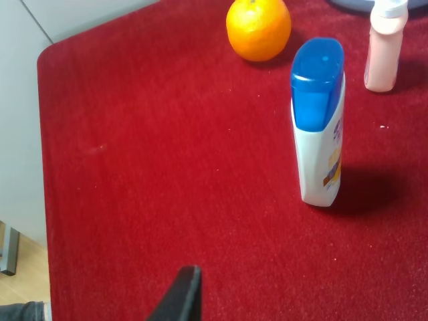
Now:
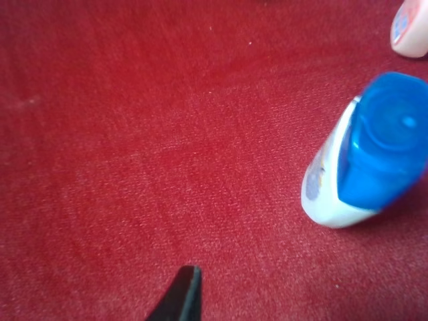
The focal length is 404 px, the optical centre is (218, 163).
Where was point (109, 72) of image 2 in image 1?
[157, 124]
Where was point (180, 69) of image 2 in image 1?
[208, 118]
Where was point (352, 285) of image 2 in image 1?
[348, 258]
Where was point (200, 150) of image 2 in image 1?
[222, 168]
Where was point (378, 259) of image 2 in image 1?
[370, 237]
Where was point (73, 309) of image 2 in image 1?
[118, 293]
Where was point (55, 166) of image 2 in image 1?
[114, 188]
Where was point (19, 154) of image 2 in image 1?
[89, 183]
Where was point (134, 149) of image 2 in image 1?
[172, 172]
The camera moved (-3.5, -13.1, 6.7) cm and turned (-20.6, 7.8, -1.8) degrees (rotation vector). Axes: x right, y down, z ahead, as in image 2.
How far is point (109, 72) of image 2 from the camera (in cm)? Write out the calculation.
In image 1: (157, 124)
Lens distortion: small
Corrected for the turn = (157, 124) rotated by (20.6, -7.8, 1.8) degrees = (92, -43)
Shift in y = -43 - 72 = -115 px
Pixels from centre = -43 - 163 = -206 px
Depth = (focal length * move down - pixels from centre * move ahead) / shift = (404 * (-13.1) - (-206) * 6.7) / (-115) = (-5292.4 - (-1380.2)) / (-115) = -3912.2 / (-115) = 34.0 cm
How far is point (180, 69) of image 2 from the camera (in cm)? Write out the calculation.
In image 1: (208, 118)
Lens distortion: small
Corrected for the turn = (208, 118) rotated by (20.6, -7.8, 1.8) degrees = (152, -46)
Shift in y = -46 - 69 = -115 px
Pixels from centre = -46 - 163 = -209 px
Depth = (focal length * move down - pixels from centre * move ahead) / shift = (404 * (-13.1) - (-209) * 6.7) / (-115) = (-5292.4 - (-1400.3)) / (-115) = -3892.1 / (-115) = 33.8 cm
